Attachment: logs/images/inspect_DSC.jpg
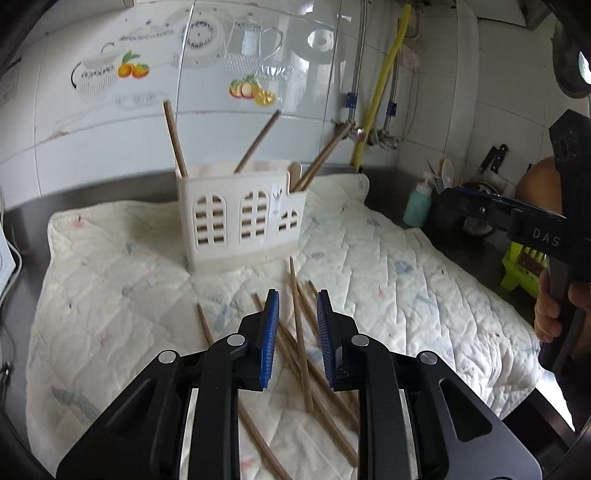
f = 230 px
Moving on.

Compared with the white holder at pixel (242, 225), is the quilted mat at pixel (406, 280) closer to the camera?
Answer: No.
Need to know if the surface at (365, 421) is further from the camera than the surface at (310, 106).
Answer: No.
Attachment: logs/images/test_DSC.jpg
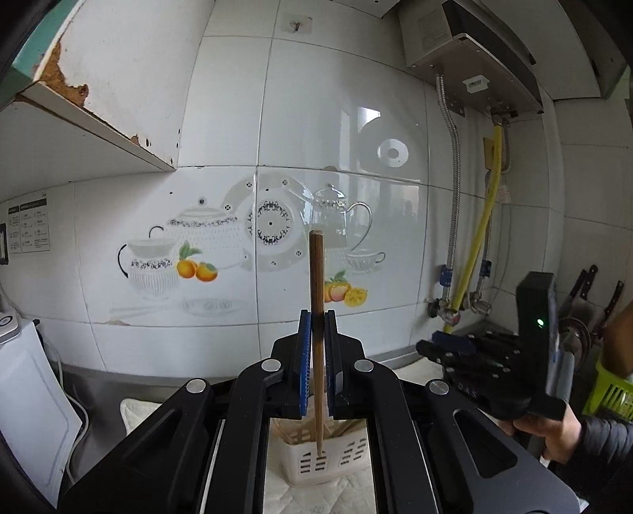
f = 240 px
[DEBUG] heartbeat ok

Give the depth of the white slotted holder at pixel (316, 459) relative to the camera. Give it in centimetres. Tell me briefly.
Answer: It's roughly 24.6 centimetres from the lens.
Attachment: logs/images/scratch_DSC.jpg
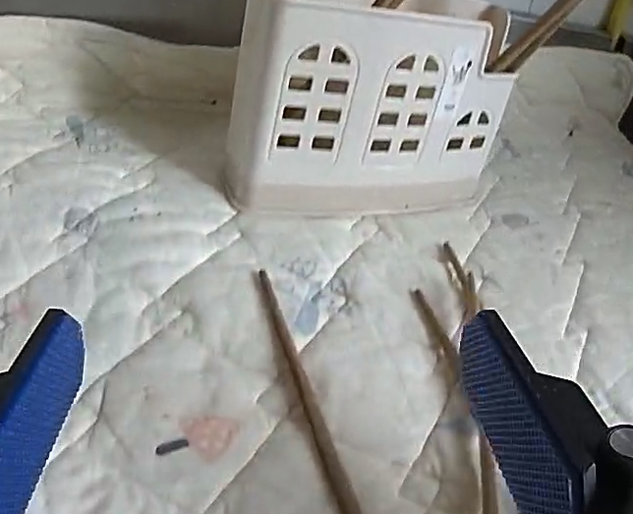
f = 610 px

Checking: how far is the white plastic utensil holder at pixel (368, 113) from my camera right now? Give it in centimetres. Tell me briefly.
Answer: Approximately 36.5 centimetres.
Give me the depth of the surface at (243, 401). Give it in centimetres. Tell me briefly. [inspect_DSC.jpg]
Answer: The surface at (243, 401) sits about 16.4 centimetres away.
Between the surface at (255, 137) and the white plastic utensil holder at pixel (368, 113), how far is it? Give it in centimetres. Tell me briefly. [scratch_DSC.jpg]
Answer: Just about 7.1 centimetres.
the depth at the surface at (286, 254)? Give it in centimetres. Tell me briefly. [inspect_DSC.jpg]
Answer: Depth: 37.9 centimetres.
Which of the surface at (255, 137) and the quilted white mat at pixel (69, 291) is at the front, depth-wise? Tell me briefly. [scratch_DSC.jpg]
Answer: The quilted white mat at pixel (69, 291).
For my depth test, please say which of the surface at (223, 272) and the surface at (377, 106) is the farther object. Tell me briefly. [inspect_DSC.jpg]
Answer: The surface at (377, 106) is more distant.
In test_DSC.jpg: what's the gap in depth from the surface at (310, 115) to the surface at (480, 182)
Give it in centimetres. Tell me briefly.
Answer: 15.6 centimetres more distance.
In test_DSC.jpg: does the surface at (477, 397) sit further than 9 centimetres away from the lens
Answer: Yes.
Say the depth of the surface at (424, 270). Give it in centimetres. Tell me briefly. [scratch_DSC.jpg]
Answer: 37.4 centimetres from the camera.
